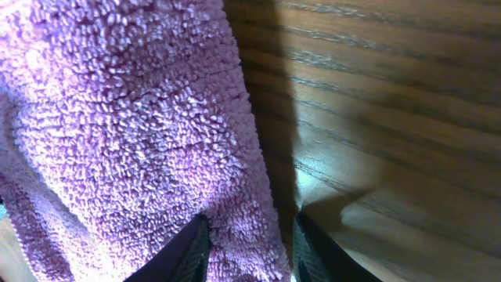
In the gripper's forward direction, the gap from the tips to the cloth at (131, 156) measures 12 mm.
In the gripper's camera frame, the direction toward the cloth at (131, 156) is up.
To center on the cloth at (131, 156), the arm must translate left.
